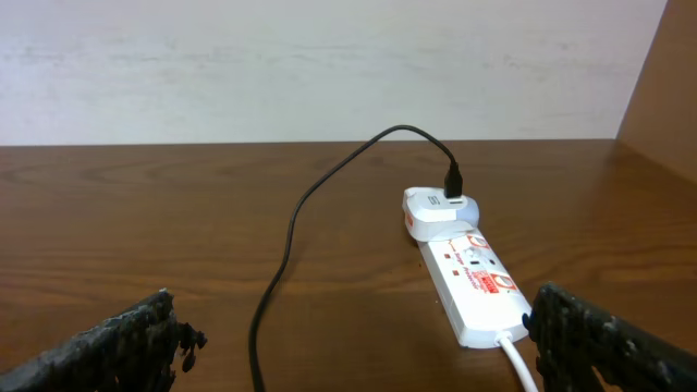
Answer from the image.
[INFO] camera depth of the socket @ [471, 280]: 30.5 cm.
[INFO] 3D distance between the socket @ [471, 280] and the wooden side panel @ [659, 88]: 53.2 cm.
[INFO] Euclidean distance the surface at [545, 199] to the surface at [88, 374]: 51.2 cm.
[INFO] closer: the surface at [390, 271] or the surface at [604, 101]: The surface at [390, 271].
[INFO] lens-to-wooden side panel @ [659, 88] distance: 56.3 cm.
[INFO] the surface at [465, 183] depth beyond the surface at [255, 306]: 19.3 cm.
